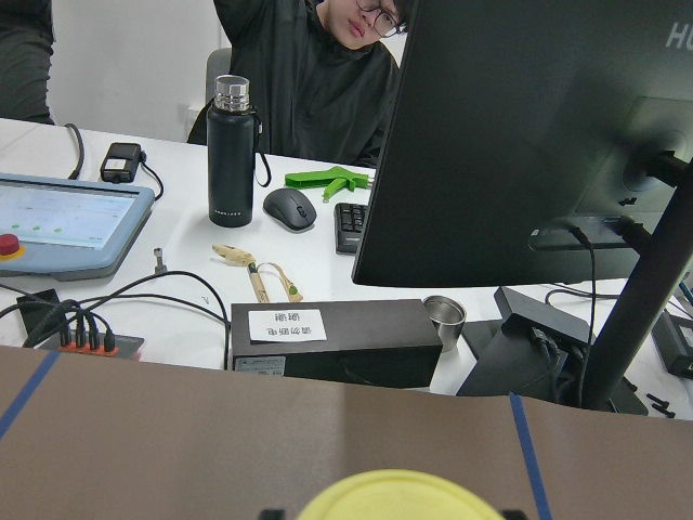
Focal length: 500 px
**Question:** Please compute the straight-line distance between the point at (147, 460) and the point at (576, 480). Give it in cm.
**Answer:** Estimated: 32.4 centimetres.

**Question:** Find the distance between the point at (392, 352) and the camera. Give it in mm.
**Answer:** That's 538 millimetres.

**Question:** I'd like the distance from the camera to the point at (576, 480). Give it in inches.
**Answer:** Its depth is about 15.3 inches.

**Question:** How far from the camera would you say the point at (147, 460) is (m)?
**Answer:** 0.355 metres.

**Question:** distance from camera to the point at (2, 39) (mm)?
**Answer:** It's roughly 1201 millimetres from the lens.

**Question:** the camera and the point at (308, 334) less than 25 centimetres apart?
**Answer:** no

